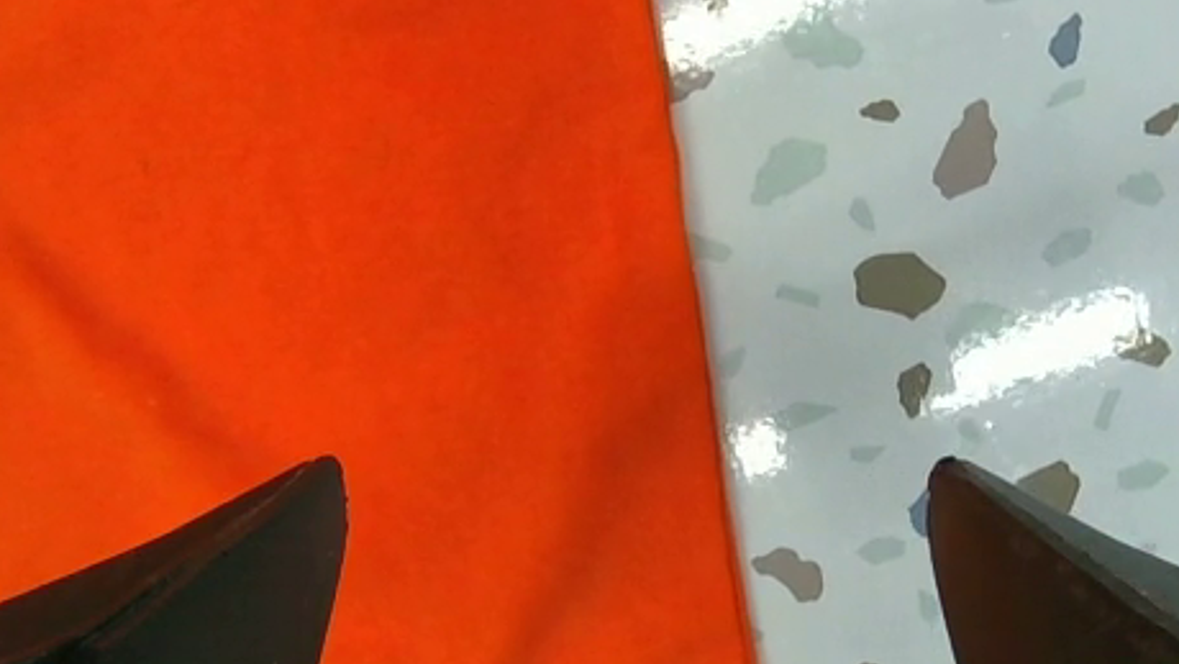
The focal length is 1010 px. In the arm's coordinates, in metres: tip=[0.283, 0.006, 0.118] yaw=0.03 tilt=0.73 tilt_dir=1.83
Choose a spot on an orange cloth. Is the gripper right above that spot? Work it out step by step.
Orange cloth: at (239, 149)
Spot straight below the gripper: (722, 362)
Error right in the picture: about -0.125 m
Error up in the picture: about 0.053 m
Picture right, in the arm's axes = (cos(yaw), sin(yaw)) = (cos(0.03), sin(0.03)) = (1.000, 0.030)
Picture up, in the arm's axes = (-sin(yaw), cos(yaw)) = (-0.030, 1.000)
Move = error right * picture right + error up * picture up = -0.125 * (1.000, 0.030) + 0.053 * (-0.030, 1.000) = (-0.127, 0.049) m
Goal = tip + move = (0.283, 0.006) + (-0.127, 0.049) = (0.156, 0.055) m
Distance to move = sqrt((-0.127)^2 + 0.049^2) = 0.136 m
Lined up (within 0.02 m)? 0.136 >= 0.02, so no
